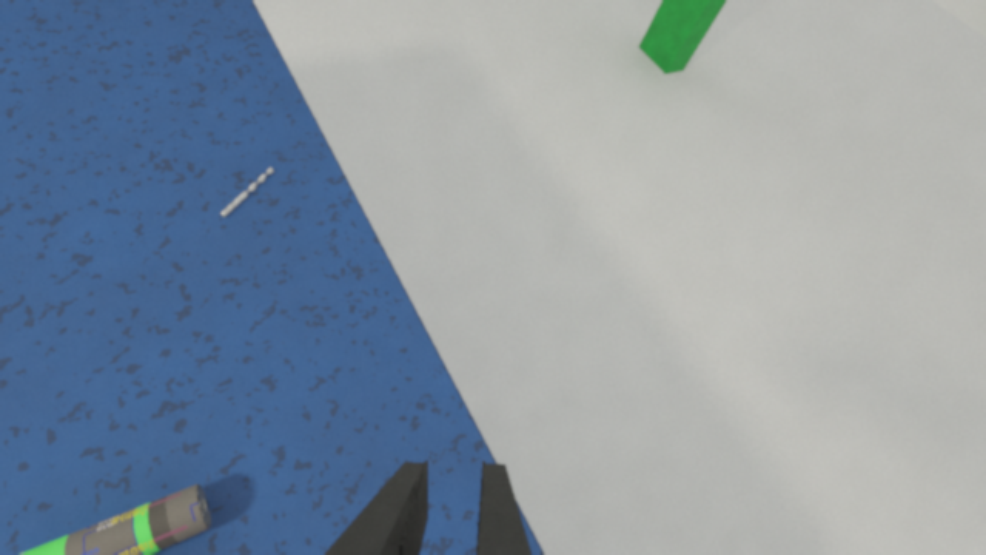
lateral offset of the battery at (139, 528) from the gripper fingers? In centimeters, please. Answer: 14.3 centimeters to the left.
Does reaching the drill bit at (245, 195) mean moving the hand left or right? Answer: Left.
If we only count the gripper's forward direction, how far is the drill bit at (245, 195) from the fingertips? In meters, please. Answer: 0.220 meters.
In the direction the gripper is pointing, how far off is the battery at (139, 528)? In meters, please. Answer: 0.079 meters.
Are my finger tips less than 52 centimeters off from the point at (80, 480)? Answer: Yes.
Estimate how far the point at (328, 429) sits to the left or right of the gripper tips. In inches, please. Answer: 3.2 inches to the left.
